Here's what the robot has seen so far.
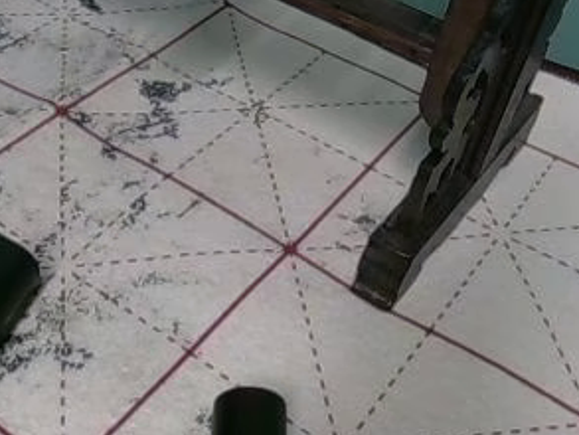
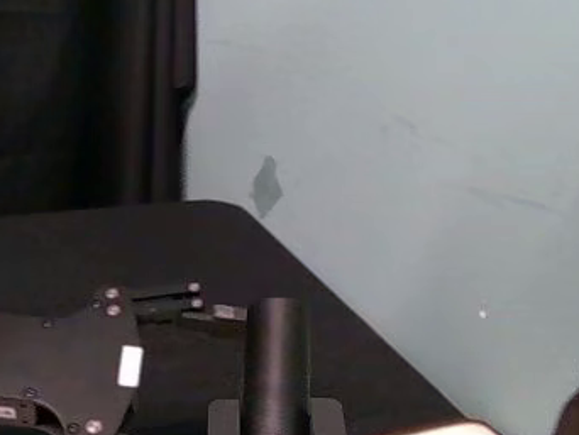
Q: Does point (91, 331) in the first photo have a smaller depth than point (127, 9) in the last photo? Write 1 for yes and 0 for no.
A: 1
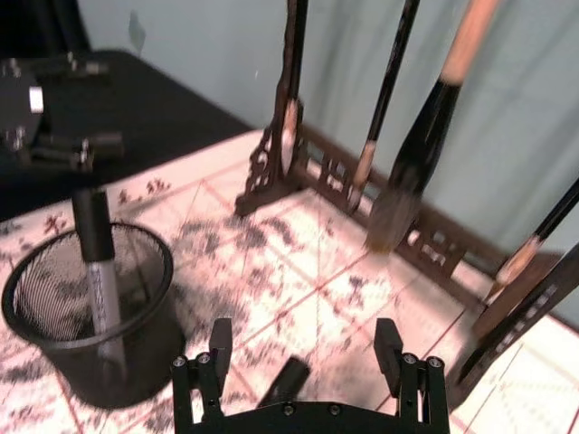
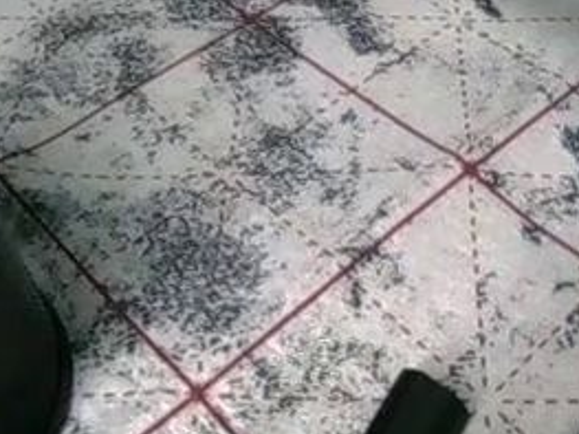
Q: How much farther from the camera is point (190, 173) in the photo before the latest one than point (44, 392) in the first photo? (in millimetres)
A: 234
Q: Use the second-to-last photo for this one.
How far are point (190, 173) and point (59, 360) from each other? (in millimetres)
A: 279
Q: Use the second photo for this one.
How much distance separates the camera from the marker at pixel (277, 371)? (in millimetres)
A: 165
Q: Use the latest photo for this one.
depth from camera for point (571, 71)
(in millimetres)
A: 275
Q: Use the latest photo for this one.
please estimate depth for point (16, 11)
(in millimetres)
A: 306
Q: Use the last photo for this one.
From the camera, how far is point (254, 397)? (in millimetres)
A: 213
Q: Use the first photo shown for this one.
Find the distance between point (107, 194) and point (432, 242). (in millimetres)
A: 104
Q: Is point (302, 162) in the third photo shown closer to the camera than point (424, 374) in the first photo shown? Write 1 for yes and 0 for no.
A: 0
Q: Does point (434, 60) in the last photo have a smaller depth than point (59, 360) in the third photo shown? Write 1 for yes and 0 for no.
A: 0
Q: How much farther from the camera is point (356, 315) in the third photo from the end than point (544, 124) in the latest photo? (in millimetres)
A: 349
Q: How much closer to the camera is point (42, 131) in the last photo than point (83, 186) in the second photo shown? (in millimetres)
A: 686
